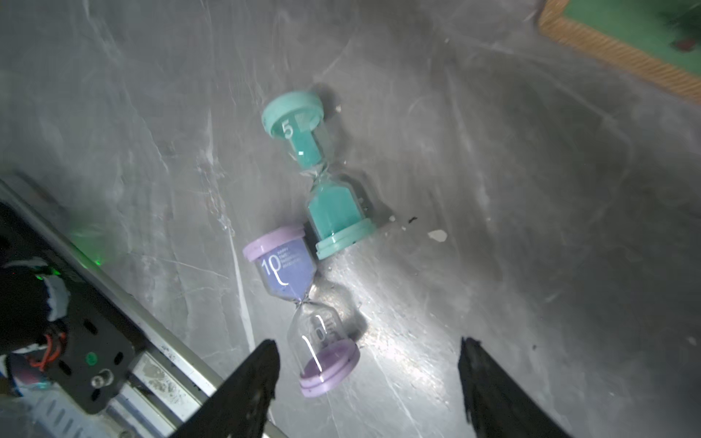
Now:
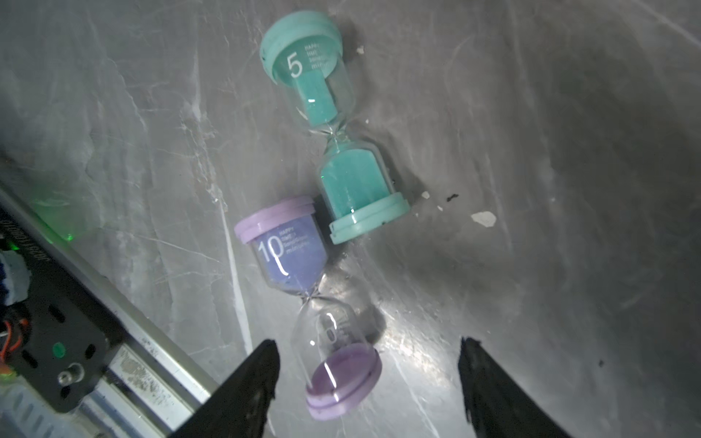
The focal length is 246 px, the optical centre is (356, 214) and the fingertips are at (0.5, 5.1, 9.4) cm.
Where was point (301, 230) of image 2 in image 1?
[294, 249]
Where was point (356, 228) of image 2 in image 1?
[334, 246]
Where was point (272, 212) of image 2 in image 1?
[271, 237]
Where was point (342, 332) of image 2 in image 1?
[329, 331]
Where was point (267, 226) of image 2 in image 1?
[268, 247]
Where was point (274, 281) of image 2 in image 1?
[273, 290]
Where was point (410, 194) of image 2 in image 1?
[380, 218]
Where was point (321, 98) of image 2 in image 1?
[308, 149]
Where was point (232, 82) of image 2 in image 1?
[238, 134]
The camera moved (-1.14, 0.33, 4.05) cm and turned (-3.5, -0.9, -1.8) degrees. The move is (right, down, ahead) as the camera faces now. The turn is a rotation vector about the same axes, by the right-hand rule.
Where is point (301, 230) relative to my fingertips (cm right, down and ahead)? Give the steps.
In image 1: (294, 249)
Lens distortion: small
Corrected for the turn = (294, 249) rotated by (3.5, 0.9, 1.8) degrees = (298, 232)
Parallax in x = 298 - 301 = -3 px, too small to triangulate
Estimated depth: about 12.7 cm
Right of the camera = (x - centre x) * depth / focal length = (301 - 356) * 12.7 / 246 = -2.8 cm
Down from the camera = (y - centre y) * depth / focal length = (230 - 214) * 12.7 / 246 = 0.8 cm
From the fingertips = (right, down, depth) - fingertips = (-2.8, 0.8, 12.7) - (0.5, 5.1, 9.4) = (-3.3, -4.3, 3.3) cm
If I closed now, would that point be between the fingertips? no
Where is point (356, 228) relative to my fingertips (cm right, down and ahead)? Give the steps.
In image 1: (334, 246)
Lens distortion: small
Corrected for the turn = (334, 246) rotated by (3.5, 0.9, 1.8) degrees = (337, 230)
Parallax in x = 337 - 356 = -19 px
Pixels from centre = 337 - 356 = -19 px
Depth = (focal length * move right - pixels from centre * move ahead) / parallax = (246 * (-1.14) - (-19) * 4.05) / (-19) = (-280.44 - (-76.95)) / (-19) = -203.49 / (-19) = 10.7 cm
Right of the camera = (x - centre x) * depth / focal length = (356 - 356) * 10.7 / 246 = 0.0 cm
Down from the camera = (y - centre y) * depth / focal length = (228 - 214) * 10.7 / 246 = 0.6 cm
From the fingertips = (right, down, depth) - fingertips = (0.0, 0.6, 10.7) - (0.5, 5.1, 9.4) = (-0.5, -4.5, 1.3) cm
If I closed now, would that point be between the fingertips? no
